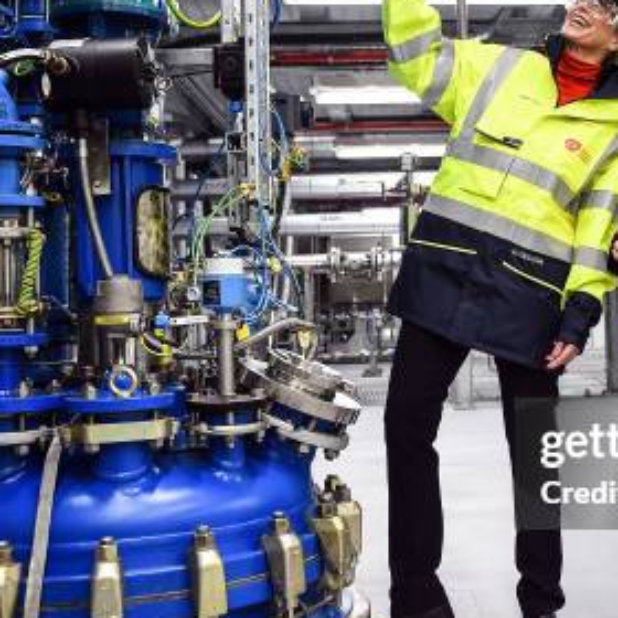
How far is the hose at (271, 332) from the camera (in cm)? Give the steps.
Edge pixels: (237, 343), (314, 325)
Real span ≈ 16.5 cm
Span in pixels = sqrt((314 - 237)^2 + (343 - 325)^2) = 79 px
Focal length ≈ 910 px
Distance from the camera = focal length * real span / span in pixels = 910 * 16.5 / 79 = 190.1 cm
